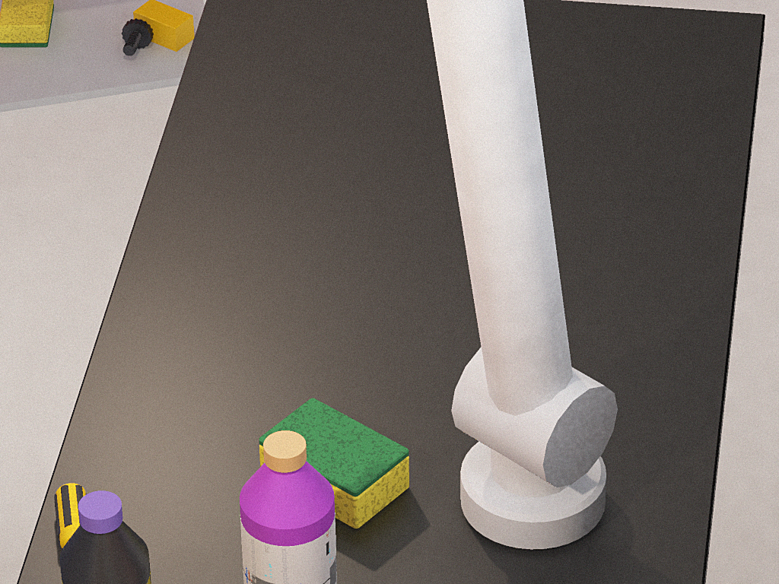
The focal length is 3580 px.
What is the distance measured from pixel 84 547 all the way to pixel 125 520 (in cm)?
21.9

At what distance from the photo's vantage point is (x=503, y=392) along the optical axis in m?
2.596

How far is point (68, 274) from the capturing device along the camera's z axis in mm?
4087

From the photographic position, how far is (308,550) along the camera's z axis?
2.535 metres

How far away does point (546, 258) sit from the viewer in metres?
2.506

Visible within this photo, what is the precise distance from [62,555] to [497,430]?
13.42 inches

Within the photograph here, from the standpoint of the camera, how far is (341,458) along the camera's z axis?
8.822 feet

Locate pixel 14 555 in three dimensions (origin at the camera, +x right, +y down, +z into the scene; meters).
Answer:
(-0.390, 0.274, 3.720)

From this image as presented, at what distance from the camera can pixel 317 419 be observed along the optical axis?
2725mm

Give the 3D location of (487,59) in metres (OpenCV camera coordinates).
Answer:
(0.064, -0.153, 2.357)

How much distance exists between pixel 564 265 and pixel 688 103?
25.3cm

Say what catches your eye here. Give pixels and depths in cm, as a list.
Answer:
- bottle (287, 518): 251.7 cm

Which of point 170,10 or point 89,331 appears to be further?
point 170,10

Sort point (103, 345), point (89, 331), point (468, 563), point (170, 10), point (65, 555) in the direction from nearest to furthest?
1. point (65, 555)
2. point (468, 563)
3. point (103, 345)
4. point (89, 331)
5. point (170, 10)

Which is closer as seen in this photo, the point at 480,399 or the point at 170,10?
the point at 480,399

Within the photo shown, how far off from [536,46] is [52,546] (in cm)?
75.4

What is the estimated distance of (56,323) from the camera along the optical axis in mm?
4018

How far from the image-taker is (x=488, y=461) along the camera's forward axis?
2.690 metres
